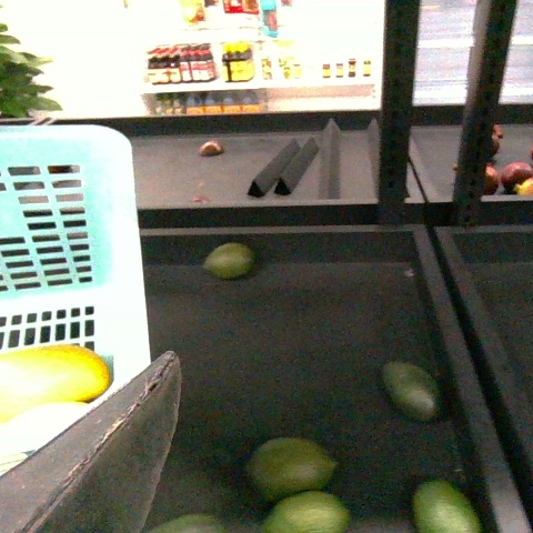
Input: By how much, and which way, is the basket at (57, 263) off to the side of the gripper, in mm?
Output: 279 mm left
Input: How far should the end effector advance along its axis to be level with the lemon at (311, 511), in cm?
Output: about 17.1 cm
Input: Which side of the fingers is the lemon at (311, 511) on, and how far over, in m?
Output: 0.022 m left
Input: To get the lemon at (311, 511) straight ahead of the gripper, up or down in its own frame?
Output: down
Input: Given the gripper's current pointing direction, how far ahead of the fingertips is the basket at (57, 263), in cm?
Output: about 31.0 cm
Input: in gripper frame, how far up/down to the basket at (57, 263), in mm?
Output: 144 mm down
